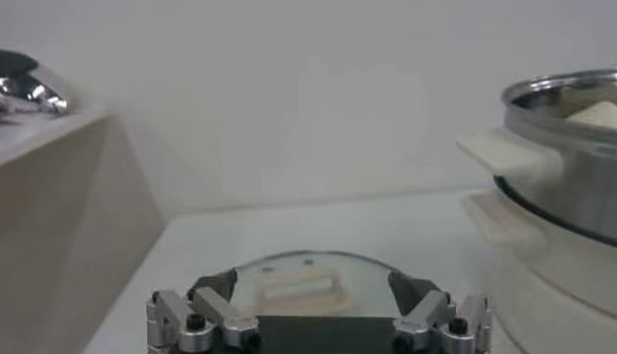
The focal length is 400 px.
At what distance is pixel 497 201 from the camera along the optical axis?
34.8cm

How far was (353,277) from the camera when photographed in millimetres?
485

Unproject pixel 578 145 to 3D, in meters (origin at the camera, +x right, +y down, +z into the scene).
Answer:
(0.174, -0.020, 0.257)

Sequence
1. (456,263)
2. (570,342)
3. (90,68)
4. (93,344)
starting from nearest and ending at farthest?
(570,342) → (93,344) → (456,263) → (90,68)

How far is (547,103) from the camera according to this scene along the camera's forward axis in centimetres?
40.1

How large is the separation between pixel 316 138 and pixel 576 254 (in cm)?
42.7

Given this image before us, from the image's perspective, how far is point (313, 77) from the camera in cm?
61.4

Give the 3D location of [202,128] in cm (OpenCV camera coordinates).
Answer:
(-17.3, -7.9, 64.6)

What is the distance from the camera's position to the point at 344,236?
0.577 meters

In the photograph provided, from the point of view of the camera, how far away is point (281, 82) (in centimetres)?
61.7

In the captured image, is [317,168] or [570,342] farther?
[317,168]

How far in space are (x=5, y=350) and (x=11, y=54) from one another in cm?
64.9

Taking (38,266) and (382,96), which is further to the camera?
(38,266)

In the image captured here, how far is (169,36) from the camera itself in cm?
59.2

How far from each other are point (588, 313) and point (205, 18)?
0.567m

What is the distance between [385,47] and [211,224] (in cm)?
38.7

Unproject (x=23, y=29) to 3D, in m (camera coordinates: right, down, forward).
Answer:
(-0.430, -0.222, 0.587)

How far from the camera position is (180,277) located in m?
0.517

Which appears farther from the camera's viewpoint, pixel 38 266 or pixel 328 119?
pixel 38 266

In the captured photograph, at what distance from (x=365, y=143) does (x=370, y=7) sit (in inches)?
8.02

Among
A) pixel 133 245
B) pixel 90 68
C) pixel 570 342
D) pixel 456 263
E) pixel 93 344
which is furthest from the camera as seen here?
pixel 133 245

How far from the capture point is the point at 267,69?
609 millimetres

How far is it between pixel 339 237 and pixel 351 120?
19.0cm
